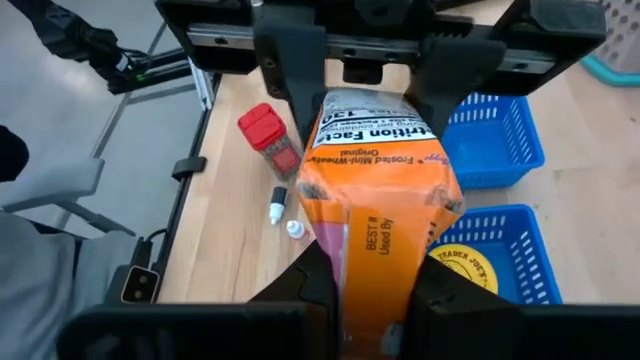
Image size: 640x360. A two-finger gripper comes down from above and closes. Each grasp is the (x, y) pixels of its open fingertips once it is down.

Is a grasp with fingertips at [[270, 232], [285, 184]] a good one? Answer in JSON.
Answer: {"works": false, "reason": "blocked"}

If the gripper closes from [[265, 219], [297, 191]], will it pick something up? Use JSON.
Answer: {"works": false, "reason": "blocked"}

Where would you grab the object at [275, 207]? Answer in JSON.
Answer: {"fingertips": [[267, 208], [293, 207]]}

